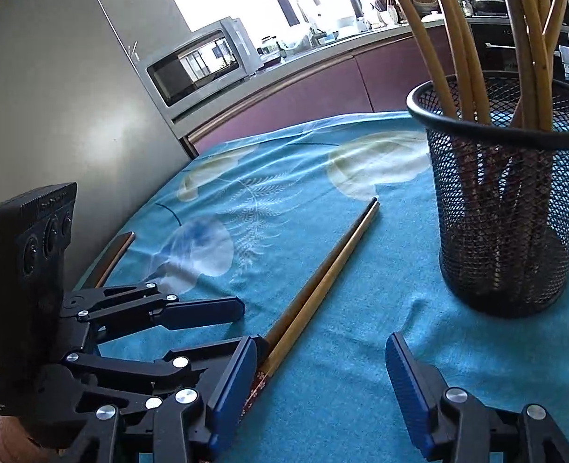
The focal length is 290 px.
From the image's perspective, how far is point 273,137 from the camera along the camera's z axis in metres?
0.44

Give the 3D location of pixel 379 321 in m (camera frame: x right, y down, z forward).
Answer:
(0.050, 0.047, 0.140)

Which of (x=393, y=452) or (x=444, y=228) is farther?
(x=444, y=228)

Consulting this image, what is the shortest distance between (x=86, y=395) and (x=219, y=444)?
0.07 m

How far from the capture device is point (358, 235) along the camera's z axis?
0.628 ft

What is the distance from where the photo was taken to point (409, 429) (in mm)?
69

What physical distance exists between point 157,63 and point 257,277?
883 millimetres

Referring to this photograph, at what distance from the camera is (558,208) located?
0.07 metres

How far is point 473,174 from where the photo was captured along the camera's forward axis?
0.09m

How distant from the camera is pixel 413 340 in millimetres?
122

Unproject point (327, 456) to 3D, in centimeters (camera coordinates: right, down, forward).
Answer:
(1.7, 9.9, 9.7)

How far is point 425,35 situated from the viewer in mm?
100

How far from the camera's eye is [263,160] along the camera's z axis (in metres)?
0.39

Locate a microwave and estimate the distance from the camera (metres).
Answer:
[201, 65], 0.822 metres

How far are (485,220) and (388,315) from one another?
0.07 metres

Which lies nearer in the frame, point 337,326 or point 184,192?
point 337,326

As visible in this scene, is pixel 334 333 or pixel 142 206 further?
pixel 142 206

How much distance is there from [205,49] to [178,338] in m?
0.94
